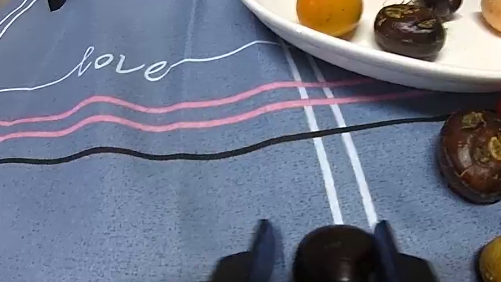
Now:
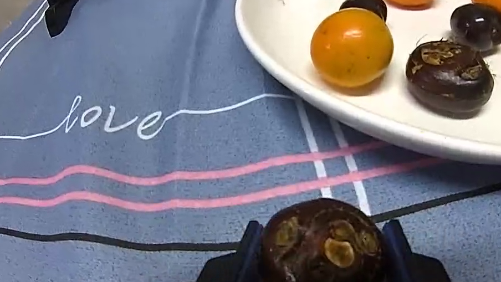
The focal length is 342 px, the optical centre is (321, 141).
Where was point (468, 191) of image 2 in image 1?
[427, 118]
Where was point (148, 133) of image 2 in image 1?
[155, 76]
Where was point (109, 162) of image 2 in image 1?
[120, 95]
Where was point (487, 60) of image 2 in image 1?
[444, 23]
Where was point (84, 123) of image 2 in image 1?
[98, 66]
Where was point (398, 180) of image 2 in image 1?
[368, 106]
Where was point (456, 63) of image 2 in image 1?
[415, 17]
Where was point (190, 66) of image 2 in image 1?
[191, 25]
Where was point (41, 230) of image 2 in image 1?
[53, 155]
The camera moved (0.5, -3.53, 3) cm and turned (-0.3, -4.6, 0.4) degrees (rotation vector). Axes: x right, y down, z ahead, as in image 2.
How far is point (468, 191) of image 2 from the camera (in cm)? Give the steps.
In image 1: (427, 118)
Lens distortion: too large to triangulate
Depth by eye: about 13.2 cm
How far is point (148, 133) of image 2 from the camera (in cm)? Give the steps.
In image 1: (155, 76)
Lens distortion: too large to triangulate
Depth by eye: about 15.6 cm
